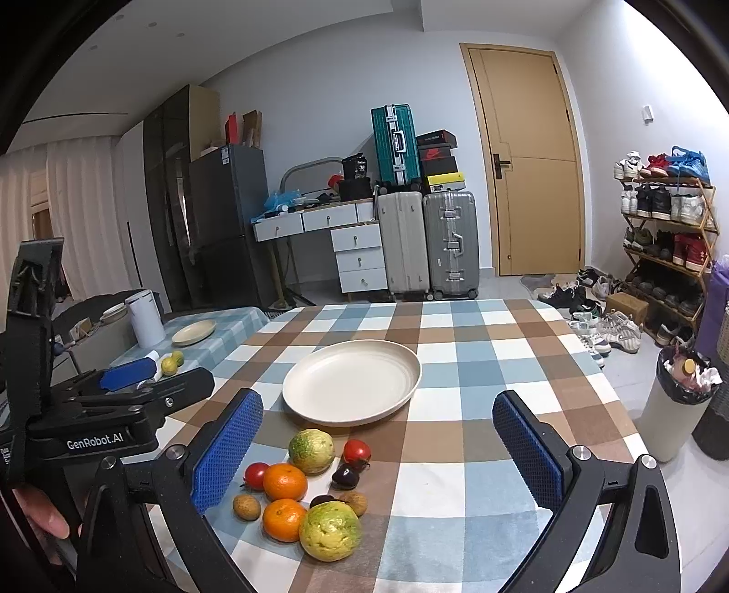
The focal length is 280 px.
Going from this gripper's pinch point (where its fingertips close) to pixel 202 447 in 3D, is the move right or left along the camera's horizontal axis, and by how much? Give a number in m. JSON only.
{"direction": "left", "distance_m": 0.057}

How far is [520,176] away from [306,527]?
2552 mm

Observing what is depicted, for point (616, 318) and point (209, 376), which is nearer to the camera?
point (209, 376)

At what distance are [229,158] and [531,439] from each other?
2.393m

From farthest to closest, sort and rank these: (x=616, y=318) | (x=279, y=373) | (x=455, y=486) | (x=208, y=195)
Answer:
(x=208, y=195) → (x=616, y=318) → (x=279, y=373) → (x=455, y=486)

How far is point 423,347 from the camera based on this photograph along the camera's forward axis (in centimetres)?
47.8

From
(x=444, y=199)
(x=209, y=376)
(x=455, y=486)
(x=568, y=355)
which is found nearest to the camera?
(x=209, y=376)

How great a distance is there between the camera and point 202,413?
0.360m

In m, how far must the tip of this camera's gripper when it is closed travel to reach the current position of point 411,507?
0.160

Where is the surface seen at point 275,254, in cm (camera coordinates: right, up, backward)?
(-87.1, 52.5, -223.9)

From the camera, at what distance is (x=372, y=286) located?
79.68 inches

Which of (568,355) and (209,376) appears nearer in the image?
(209,376)

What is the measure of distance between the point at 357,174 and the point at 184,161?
1.698 meters

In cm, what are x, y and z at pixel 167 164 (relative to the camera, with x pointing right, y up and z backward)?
(-203.0, 146.1, -183.4)

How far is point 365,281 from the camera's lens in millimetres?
2017

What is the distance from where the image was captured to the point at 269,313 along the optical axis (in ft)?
7.146

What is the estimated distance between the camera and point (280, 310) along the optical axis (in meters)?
2.191

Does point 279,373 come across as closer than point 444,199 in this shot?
Yes

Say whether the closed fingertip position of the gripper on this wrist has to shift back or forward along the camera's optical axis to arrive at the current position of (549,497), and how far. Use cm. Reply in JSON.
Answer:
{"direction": "back", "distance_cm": 7.2}

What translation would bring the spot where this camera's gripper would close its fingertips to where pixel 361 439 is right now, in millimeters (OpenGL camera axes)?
(-20, -106, -170)

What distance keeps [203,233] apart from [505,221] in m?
2.624

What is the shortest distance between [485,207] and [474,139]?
23.83 inches

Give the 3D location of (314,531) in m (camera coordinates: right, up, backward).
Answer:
(-0.046, -0.156, -0.154)

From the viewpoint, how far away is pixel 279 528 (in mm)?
168

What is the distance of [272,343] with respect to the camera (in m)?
0.575

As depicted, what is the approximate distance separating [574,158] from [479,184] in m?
1.008

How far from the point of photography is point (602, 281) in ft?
5.205
